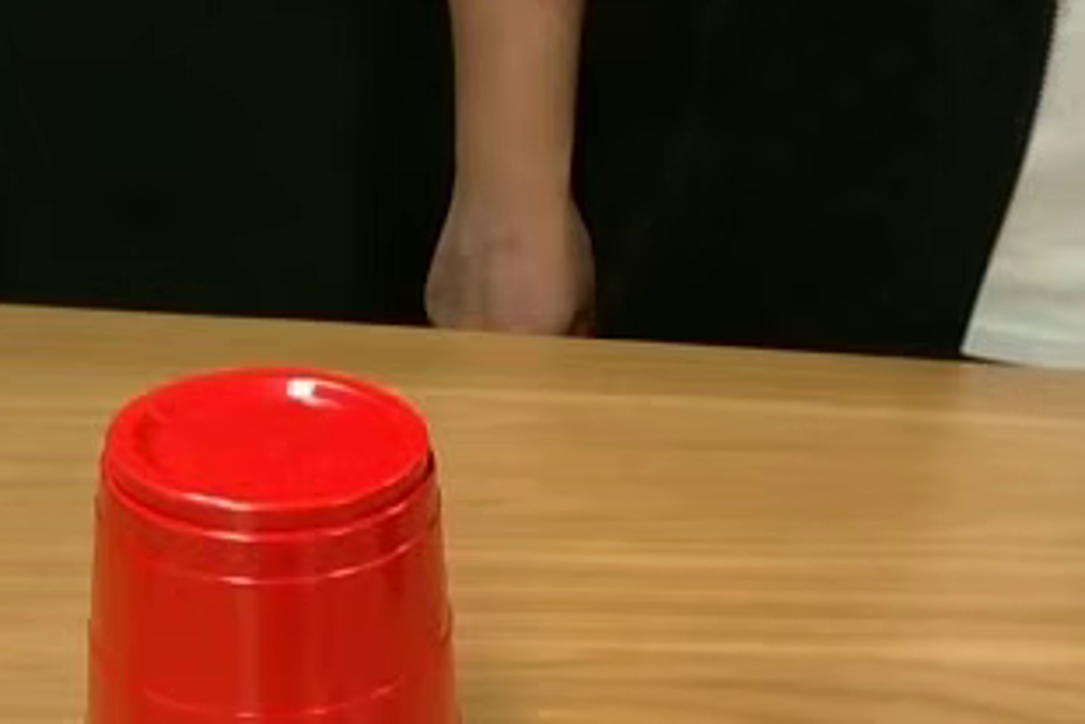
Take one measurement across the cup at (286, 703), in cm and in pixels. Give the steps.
Actual span ≈ 7.2 cm
Edges: (89, 703), (456, 703)
Apparent span = 456 - 89 = 367 px
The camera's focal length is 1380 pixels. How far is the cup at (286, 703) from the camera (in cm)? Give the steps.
Distance from the camera = focal length × actual span / apparent span = 1380 × 7.2 / 367 = 27.1 cm
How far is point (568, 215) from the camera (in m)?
0.669
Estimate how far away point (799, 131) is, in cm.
62.0
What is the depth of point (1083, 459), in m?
0.557
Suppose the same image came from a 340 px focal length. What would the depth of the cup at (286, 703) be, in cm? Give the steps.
Distance from the camera = focal length × actual span / apparent span = 340 × 7.2 / 367 = 6.7 cm
